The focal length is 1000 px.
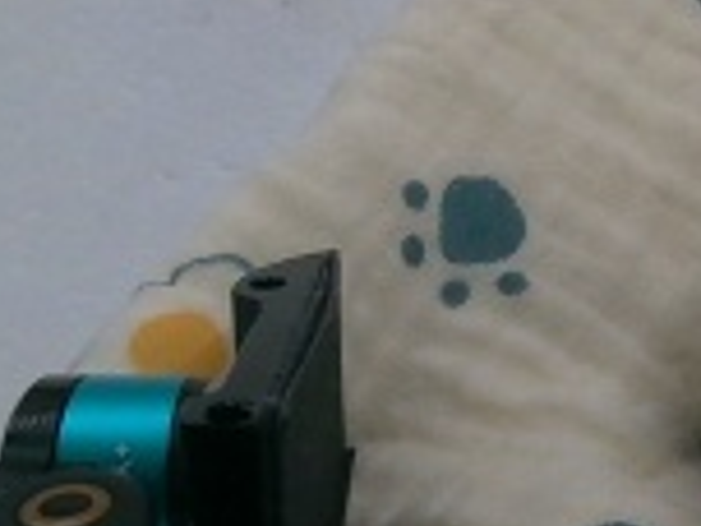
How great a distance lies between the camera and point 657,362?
92mm

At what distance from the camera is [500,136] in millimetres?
102

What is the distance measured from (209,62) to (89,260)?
0.115 ft

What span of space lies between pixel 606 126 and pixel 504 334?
0.03 metres

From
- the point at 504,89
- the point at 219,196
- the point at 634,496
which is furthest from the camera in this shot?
the point at 219,196

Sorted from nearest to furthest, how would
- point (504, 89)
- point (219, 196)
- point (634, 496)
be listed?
point (634, 496)
point (504, 89)
point (219, 196)

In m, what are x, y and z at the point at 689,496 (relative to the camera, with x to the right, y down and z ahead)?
(0.029, 0.020, 0.083)

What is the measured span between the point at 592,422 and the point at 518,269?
0.02 m

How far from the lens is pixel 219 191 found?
13.5cm

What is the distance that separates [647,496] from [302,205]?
0.04 metres

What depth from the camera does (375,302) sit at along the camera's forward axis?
0.10 m

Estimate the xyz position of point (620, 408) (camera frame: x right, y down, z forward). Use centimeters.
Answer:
(2.5, 1.3, 9.0)

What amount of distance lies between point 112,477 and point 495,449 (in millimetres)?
34

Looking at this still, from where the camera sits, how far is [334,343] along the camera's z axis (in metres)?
0.09

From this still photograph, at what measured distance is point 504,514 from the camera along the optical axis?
0.08m

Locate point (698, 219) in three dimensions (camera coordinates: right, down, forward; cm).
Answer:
(3.5, -0.4, 9.7)

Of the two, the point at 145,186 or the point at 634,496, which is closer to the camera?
the point at 634,496

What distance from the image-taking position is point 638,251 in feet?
0.31

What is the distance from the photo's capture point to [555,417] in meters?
0.09

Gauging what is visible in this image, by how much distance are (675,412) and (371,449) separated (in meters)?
0.03

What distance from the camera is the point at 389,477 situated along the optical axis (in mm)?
88

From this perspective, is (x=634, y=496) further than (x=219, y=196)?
No
